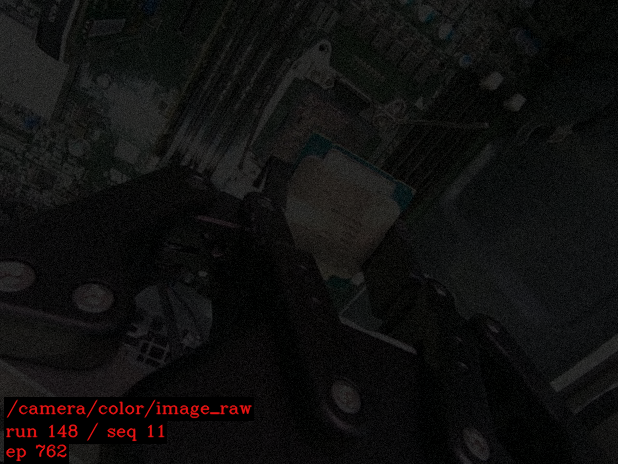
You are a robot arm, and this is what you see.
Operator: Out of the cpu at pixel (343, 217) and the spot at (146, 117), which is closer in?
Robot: The cpu at pixel (343, 217)
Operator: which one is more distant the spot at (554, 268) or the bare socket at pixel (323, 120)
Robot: The bare socket at pixel (323, 120)
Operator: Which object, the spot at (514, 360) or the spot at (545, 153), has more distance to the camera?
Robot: The spot at (545, 153)
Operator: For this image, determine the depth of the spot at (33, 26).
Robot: Approx. 0.20m
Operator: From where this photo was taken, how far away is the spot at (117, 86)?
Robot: Approx. 0.22m
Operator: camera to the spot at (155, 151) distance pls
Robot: Approx. 0.23m
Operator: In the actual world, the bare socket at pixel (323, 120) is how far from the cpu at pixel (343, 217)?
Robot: Approx. 0.10m
